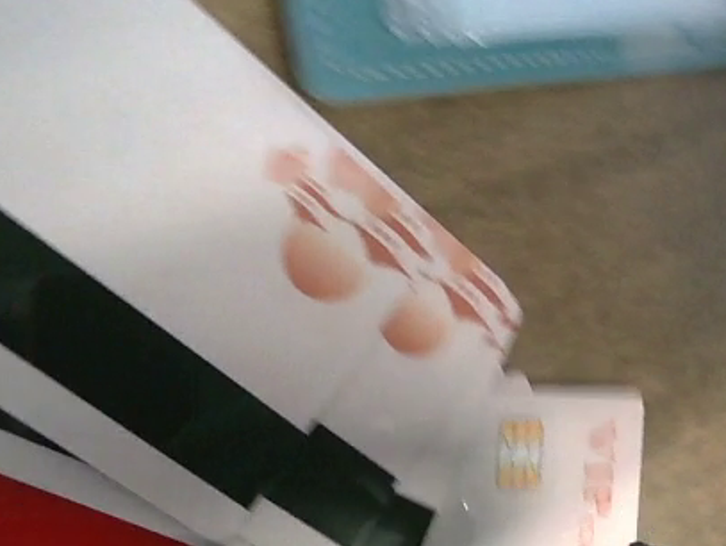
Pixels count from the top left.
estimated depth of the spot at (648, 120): 129 millimetres
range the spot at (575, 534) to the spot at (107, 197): 93 millimetres
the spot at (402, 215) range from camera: 107 millimetres
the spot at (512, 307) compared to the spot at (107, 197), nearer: the spot at (107, 197)
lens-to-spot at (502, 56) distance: 110 millimetres
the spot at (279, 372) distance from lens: 99 millimetres
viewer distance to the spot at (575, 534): 118 millimetres
